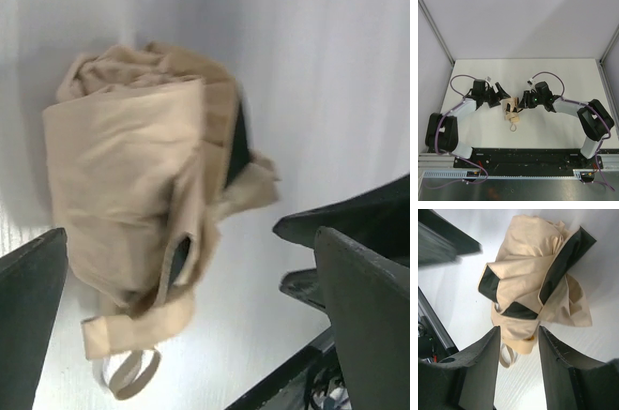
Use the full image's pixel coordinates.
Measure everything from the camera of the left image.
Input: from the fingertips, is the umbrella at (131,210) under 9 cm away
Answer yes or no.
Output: Yes.
